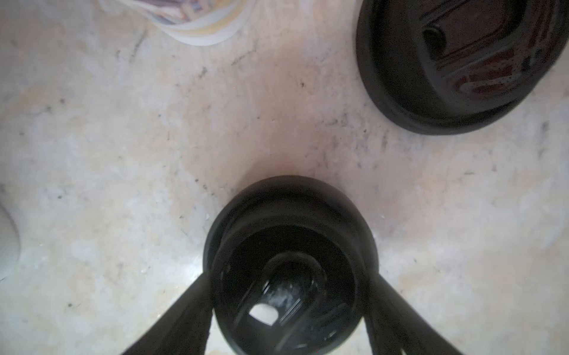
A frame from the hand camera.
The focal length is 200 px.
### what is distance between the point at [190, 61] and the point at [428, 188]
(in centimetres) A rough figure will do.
roughly 15 cm

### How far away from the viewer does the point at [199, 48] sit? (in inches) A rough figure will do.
It's 4 in away.

